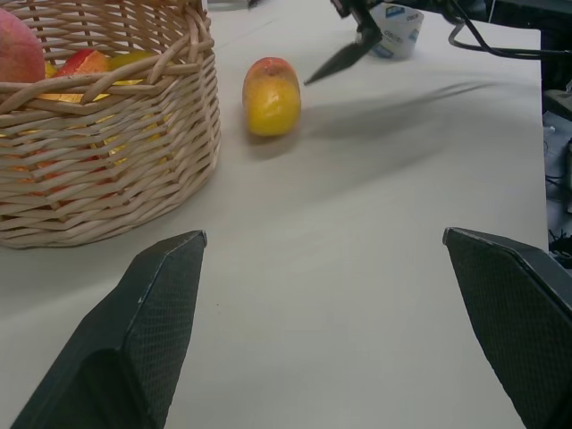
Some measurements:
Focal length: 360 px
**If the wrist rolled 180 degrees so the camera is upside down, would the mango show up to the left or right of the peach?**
Left.

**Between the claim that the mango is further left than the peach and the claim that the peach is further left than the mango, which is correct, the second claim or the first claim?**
The second claim.

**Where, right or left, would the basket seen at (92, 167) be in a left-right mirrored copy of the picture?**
Right.

